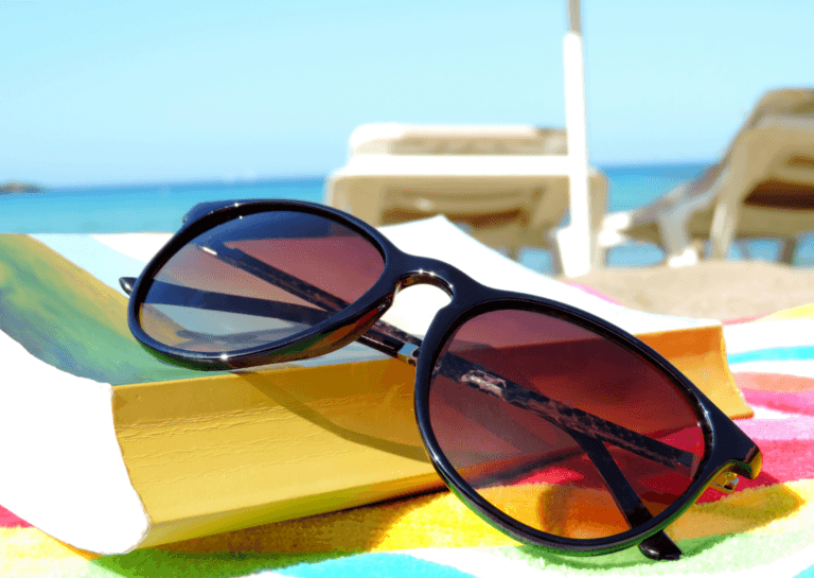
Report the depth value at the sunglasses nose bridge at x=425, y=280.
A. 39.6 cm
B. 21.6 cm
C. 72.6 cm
B
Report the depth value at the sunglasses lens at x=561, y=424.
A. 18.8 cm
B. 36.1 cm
A
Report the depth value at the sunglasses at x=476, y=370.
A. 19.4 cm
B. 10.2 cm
A
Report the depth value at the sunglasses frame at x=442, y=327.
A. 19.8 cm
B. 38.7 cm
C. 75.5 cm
A
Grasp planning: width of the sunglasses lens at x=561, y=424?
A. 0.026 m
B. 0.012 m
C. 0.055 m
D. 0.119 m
C
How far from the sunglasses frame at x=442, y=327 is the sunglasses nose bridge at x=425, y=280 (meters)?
0.021 m.
